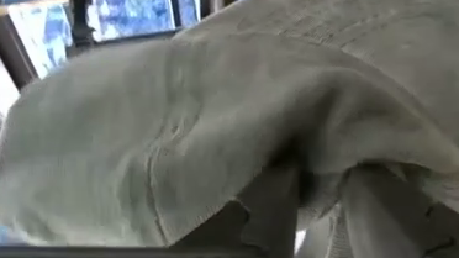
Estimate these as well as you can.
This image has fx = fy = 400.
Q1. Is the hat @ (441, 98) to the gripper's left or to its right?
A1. right

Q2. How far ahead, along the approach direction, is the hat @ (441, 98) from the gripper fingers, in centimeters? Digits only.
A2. 1.6

